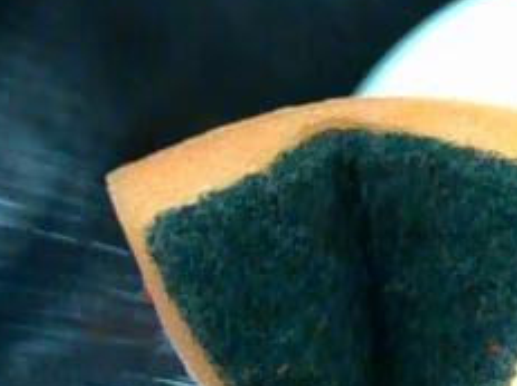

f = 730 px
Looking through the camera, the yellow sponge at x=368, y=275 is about eight centimetres away.
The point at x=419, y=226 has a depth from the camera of eight centimetres.
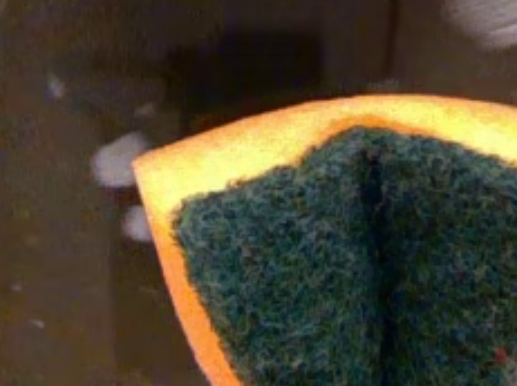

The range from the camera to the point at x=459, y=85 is fourteen centimetres.
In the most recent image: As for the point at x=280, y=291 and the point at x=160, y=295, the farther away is the point at x=160, y=295.
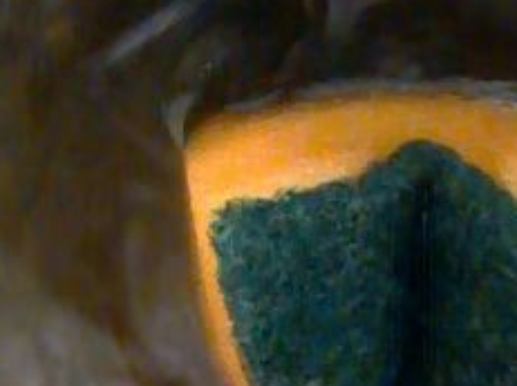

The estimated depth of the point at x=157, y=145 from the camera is nine centimetres.
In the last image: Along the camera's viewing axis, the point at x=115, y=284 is nine centimetres out.
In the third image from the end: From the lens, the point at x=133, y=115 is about nineteen centimetres away.
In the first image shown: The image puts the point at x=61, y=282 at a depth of nineteen centimetres.
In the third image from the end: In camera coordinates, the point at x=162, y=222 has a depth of nine centimetres.
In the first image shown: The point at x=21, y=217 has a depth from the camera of eighteen centimetres.
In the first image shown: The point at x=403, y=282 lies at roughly eight centimetres from the camera.
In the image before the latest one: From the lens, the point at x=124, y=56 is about fourteen centimetres away.
